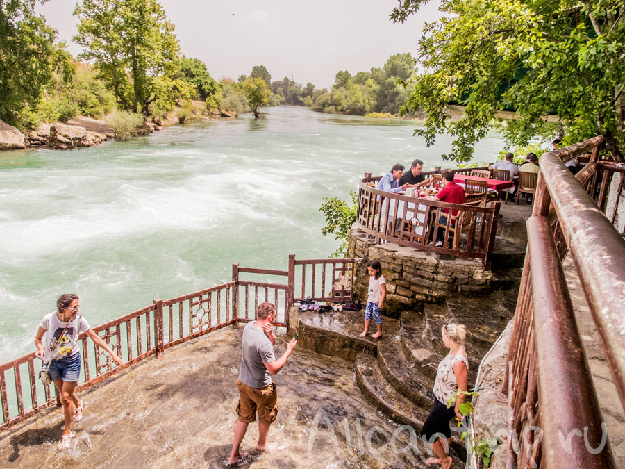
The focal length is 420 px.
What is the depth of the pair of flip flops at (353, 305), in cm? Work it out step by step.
Edge pixels: (342, 307), (362, 305)
Real size ≈ 35.5 cm
Apparent size = √((362 - 342)² + (307 - 305)²) = 20 px
Distance from the camera = focal length × real size / apparent size = 420 × 35.5 / 20 = 745.5 cm
